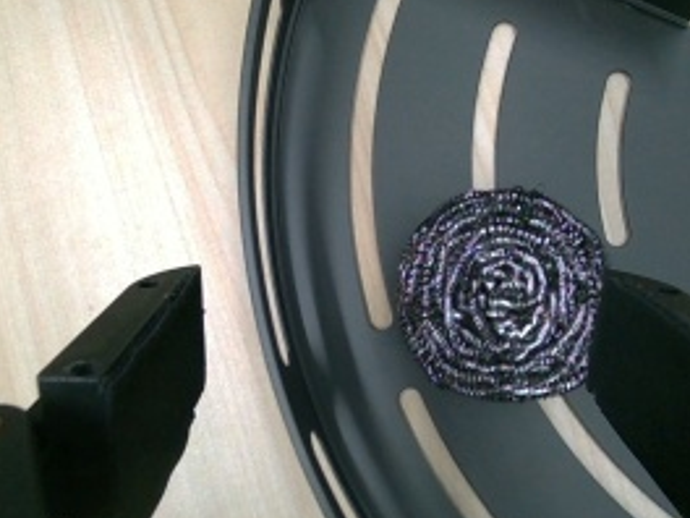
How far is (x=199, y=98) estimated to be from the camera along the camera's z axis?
19.6 cm

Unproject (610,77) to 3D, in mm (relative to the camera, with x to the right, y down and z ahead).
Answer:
(88, -60, 188)

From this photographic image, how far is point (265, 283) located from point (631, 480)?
0.433 ft

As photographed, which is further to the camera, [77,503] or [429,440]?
[429,440]

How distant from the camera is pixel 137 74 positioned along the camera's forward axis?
0.198 metres

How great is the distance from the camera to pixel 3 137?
0.656 feet

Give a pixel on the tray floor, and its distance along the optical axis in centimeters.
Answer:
(678, 166), 18.6 centimeters

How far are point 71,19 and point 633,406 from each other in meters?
0.211

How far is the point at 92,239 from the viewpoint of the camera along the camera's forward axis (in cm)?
19.6

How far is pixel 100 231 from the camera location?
0.644ft

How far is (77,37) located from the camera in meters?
0.200

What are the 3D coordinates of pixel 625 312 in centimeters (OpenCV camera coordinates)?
(4.2, 0.8, 8.5)

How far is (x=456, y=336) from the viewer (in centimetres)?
14.7

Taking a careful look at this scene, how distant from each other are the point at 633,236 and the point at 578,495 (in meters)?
0.085

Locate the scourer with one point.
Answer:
(503, 289)

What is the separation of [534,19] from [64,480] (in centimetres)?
19.0

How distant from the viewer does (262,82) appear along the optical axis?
18.2 cm

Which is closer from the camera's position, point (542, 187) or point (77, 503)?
point (77, 503)
